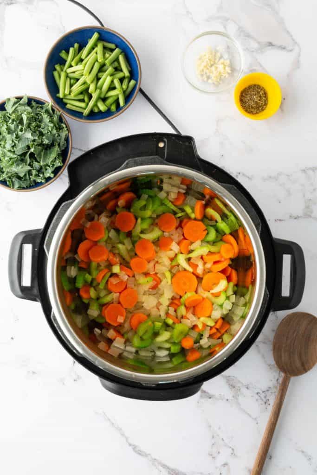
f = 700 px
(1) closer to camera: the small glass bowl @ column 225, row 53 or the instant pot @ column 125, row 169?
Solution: instant pot
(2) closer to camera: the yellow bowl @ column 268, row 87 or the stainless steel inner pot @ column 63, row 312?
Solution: stainless steel inner pot
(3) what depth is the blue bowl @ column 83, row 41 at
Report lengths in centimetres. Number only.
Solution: 94.5
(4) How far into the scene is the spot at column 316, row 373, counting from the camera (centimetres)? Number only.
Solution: 98.9
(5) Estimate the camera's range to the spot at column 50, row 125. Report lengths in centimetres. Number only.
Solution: 91.0
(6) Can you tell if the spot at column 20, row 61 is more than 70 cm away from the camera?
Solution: Yes.
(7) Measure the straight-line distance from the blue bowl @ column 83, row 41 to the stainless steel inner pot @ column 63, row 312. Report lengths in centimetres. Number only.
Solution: 37.6
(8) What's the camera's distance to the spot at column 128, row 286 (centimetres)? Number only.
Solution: 91.0
